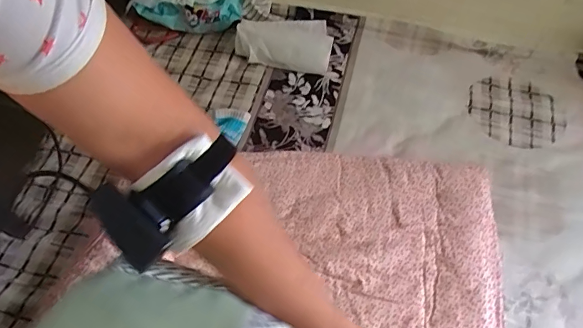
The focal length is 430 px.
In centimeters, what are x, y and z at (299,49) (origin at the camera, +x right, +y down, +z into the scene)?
(1.6, -23.2, 87.3)

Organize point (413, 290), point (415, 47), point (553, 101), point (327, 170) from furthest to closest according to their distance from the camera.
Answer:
point (415, 47) → point (553, 101) → point (327, 170) → point (413, 290)

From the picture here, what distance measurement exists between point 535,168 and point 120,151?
72.0 cm

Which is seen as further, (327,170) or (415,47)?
(415,47)

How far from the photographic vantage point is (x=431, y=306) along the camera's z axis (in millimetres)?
645

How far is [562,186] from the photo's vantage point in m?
0.759

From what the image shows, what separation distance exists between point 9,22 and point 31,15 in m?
0.012

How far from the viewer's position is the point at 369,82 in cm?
89.1

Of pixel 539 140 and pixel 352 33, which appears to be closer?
pixel 539 140

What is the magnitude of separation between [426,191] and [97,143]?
56.5 centimetres

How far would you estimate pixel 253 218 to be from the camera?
0.356 metres

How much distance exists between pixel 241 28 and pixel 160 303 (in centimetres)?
63.6

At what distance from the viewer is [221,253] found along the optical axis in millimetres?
357

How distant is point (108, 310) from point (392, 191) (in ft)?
1.690

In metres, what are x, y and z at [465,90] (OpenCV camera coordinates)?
(0.348, -0.148, 0.864)

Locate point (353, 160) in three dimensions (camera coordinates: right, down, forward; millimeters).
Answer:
(109, -6, 765)

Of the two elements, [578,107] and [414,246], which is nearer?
[414,246]

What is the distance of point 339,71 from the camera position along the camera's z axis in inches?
34.54

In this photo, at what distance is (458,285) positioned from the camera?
656 mm

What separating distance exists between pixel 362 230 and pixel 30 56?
1.785 ft

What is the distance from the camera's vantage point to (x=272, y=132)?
0.800 m

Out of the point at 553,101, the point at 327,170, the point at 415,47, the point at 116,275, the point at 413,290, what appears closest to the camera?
the point at 116,275

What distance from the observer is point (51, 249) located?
697 millimetres
